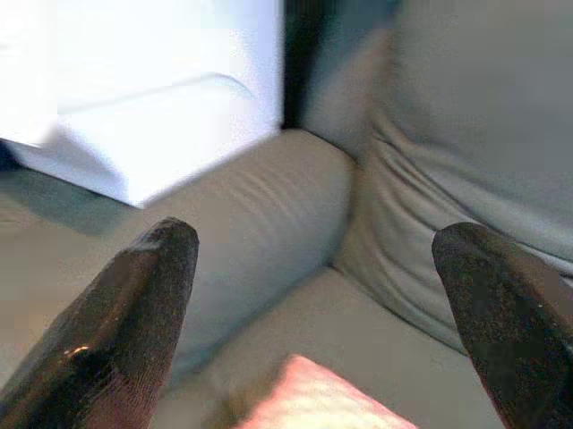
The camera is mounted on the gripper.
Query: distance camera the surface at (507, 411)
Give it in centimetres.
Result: It's 7.2 centimetres away.
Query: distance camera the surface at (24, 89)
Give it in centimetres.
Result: It's 31.0 centimetres away.
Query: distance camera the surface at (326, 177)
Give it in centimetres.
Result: It's 59.9 centimetres away.
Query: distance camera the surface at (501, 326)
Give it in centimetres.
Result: It's 7.2 centimetres away.
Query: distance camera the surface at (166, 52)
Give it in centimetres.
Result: It's 43.1 centimetres away.
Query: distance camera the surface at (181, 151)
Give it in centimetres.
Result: It's 50.4 centimetres away.
